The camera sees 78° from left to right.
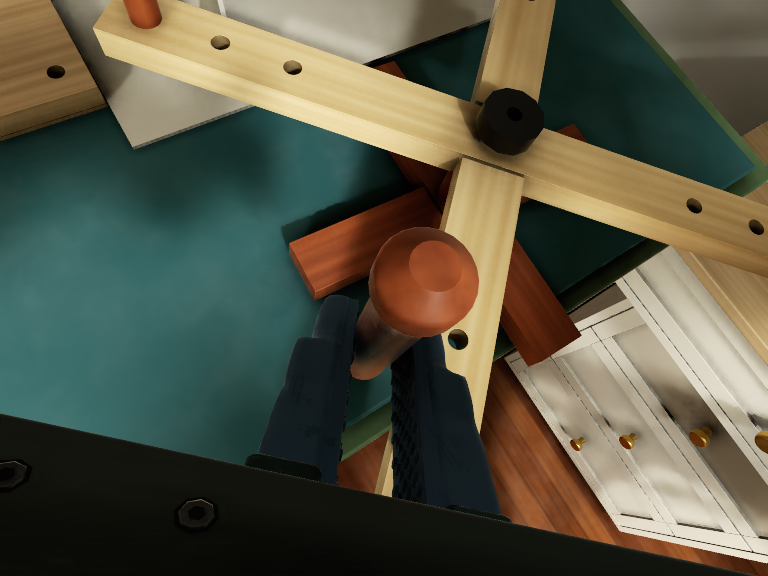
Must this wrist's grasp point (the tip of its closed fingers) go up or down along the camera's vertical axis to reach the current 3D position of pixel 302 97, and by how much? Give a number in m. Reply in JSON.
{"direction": "up", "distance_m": 0.115}

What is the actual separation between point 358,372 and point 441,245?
0.256 ft

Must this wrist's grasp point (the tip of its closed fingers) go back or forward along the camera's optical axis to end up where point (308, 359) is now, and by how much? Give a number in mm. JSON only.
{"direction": "back", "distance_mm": 43}

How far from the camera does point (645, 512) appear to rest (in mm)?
1018

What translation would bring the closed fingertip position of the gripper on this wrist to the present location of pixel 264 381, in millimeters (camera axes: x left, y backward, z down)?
(68, -129, 41)

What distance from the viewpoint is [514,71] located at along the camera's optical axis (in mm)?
286

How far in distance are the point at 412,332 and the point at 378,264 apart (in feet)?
0.048

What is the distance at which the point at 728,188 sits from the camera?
0.416 metres

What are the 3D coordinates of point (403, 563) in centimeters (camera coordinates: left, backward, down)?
(-0.2, -5.6, 3.2)

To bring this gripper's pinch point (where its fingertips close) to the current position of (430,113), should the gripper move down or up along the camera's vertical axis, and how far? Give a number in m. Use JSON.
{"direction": "up", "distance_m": 0.111}

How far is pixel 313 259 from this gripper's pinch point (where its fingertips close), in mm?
150

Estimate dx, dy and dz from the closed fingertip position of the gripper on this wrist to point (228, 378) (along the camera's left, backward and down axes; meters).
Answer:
(0.088, -0.126, 0.038)

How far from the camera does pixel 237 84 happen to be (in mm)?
255

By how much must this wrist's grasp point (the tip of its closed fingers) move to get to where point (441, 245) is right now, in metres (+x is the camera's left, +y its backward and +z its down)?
(-0.013, 0.064, -0.022)

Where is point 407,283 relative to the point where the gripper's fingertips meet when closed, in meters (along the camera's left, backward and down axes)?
(-0.007, 0.067, -0.015)

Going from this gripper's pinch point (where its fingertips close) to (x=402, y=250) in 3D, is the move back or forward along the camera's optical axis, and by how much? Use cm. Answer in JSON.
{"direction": "back", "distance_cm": 6.4}

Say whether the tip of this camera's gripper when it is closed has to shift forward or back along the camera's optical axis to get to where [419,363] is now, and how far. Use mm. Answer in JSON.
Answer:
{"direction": "back", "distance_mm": 29}

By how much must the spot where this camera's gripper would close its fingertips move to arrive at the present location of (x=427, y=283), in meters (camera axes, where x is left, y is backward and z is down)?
(-0.010, 0.067, -0.015)

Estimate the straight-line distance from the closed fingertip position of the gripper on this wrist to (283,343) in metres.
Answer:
0.152
